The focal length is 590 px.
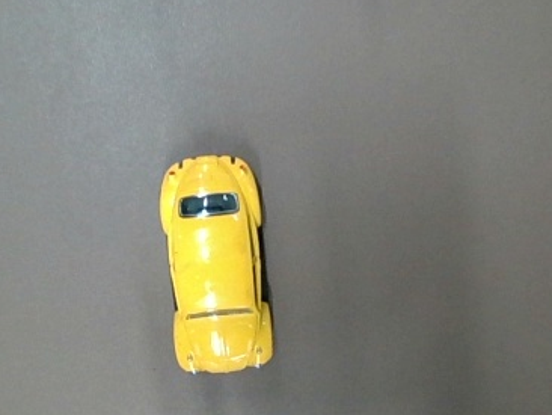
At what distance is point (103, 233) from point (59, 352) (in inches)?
2.62

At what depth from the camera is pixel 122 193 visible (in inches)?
11.43

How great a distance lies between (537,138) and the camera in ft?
0.97

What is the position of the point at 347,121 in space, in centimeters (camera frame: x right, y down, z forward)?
(3.6, -4.3, 29.1)

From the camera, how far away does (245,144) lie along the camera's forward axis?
290 millimetres

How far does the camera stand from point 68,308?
29.6 cm

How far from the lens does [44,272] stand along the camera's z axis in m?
0.29

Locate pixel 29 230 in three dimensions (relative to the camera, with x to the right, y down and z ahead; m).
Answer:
(-0.121, 0.011, 0.290)

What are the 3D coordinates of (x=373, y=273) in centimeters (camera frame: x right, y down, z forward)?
(5.1, 3.5, 30.3)

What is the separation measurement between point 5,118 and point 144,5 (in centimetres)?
8.5

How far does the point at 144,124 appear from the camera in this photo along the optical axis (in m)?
0.29

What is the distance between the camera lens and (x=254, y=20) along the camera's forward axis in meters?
0.28

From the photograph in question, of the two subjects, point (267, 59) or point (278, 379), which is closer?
point (267, 59)

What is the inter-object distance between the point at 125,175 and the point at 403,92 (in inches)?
5.62

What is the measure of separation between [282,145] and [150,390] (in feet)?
0.47

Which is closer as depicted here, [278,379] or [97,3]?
[97,3]

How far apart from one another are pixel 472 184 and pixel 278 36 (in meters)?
0.12

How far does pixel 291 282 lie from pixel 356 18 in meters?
0.14

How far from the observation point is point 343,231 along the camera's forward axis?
299mm

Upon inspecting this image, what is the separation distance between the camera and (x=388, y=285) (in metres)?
0.30
